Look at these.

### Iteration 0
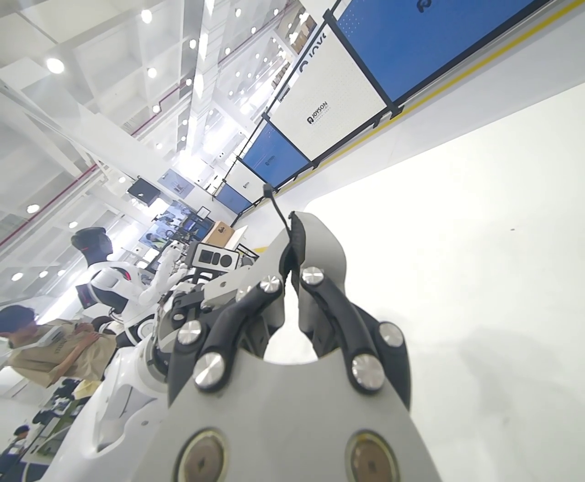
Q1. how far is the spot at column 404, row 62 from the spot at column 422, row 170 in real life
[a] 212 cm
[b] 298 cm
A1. a

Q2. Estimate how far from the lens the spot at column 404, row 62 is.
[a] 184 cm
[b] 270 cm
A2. a

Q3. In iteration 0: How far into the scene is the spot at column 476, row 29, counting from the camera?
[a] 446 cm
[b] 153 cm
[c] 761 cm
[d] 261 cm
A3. b


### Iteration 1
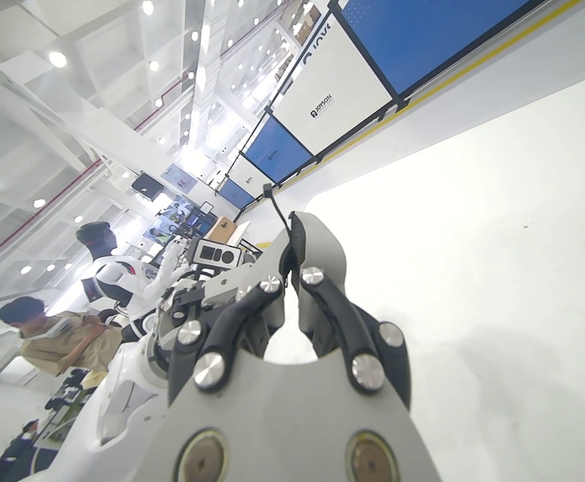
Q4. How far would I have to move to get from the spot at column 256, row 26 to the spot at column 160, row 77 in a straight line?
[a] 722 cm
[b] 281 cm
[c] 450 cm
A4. b

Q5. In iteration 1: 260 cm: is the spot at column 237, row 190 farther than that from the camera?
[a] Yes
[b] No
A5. a

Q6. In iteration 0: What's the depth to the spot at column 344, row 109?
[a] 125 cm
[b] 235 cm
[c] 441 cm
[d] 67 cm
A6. b

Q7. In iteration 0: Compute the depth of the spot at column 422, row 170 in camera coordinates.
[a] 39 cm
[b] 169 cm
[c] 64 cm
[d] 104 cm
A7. a

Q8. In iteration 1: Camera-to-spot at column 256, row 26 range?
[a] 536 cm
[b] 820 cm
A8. a

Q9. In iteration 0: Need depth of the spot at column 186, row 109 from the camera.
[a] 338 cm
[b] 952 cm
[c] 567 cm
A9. c

